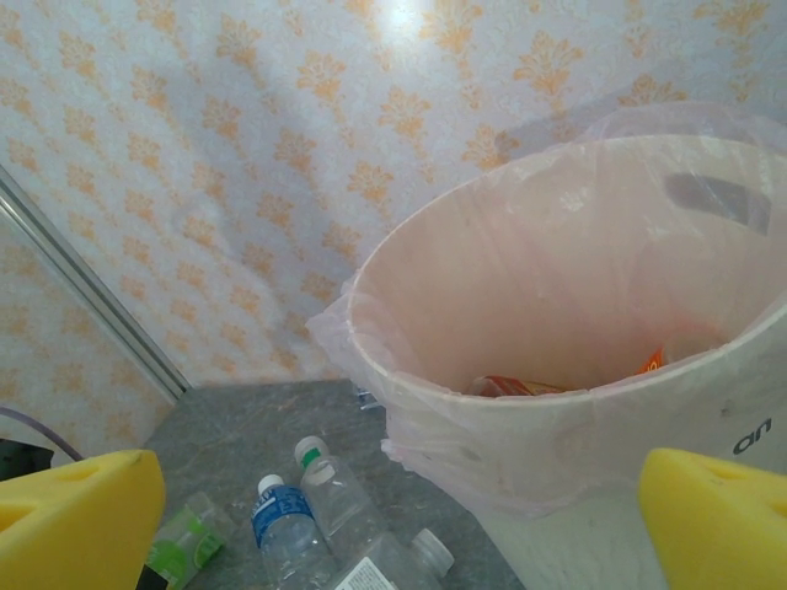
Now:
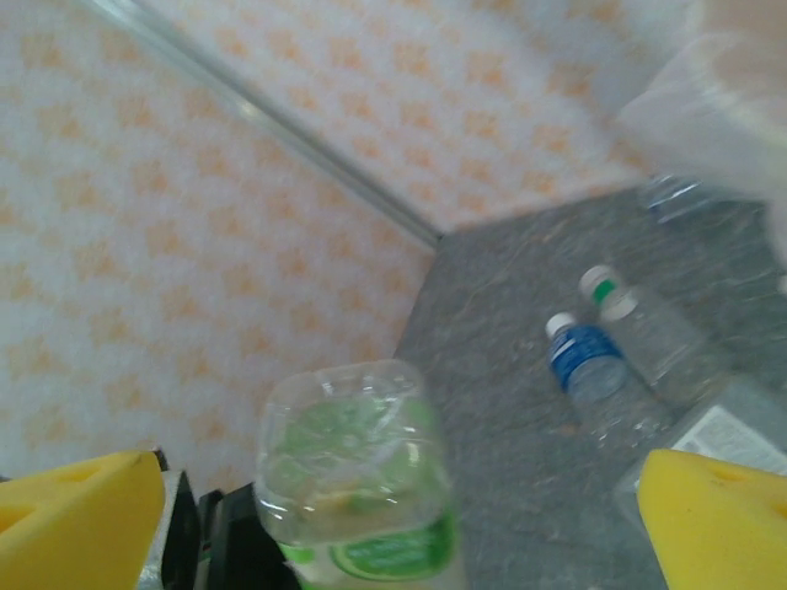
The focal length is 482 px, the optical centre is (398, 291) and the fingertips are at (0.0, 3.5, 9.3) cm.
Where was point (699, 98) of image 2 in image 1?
[342, 325]
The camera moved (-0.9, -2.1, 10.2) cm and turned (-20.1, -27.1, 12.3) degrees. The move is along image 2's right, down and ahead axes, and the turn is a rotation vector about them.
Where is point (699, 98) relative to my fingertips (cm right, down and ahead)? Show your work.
In image 1: (342, 325)
Lens distortion: small
With the camera's turn undone = (342, 325) rotated by (20.1, 27.1, -12.3) degrees = (571, 132)
Parallax in x = 571 - 699 = -128 px
Pixels from centre = 571 - 398 = 173 px
Depth = (focal length * move right - pixels from centre * move ahead) / parallax = (482 * (-0.9) - 173 * 10.2) / (-128) = (-433.8 - 1764.6) / (-128) = -2198.4 / (-128) = 17.2 cm
Right of the camera = (x - centre x) * depth / focal length = (699 - 398) * 17.2 / 482 = 10.7 cm
Down from the camera = (y - centre y) * depth / focal length = (98 - 291) * 17.2 / 482 = -6.9 cm
From the fingertips = (right, down, depth) - fingertips = (10.7, -6.9, 17.2) - (0.0, 3.5, 9.3) = (10.7, -10.4, 7.9) cm
Between the fingers? no
